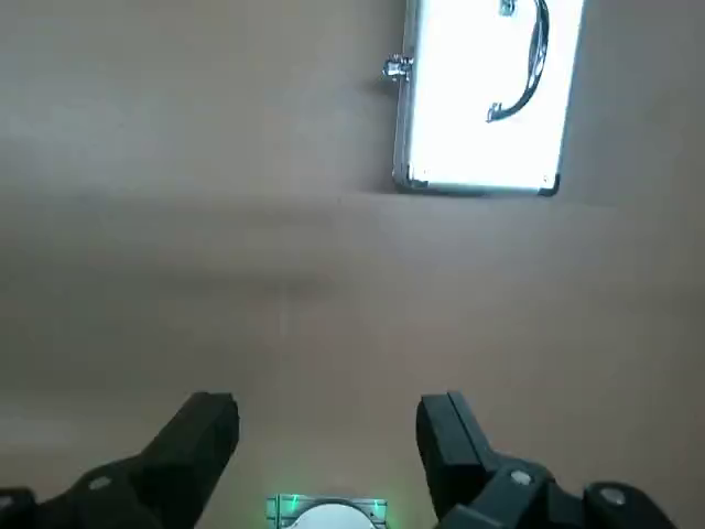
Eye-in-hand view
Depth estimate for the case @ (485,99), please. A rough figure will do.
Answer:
46 cm
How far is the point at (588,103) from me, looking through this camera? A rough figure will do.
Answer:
56 cm
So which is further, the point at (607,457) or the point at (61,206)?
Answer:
the point at (607,457)
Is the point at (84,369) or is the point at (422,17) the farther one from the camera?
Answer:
the point at (84,369)
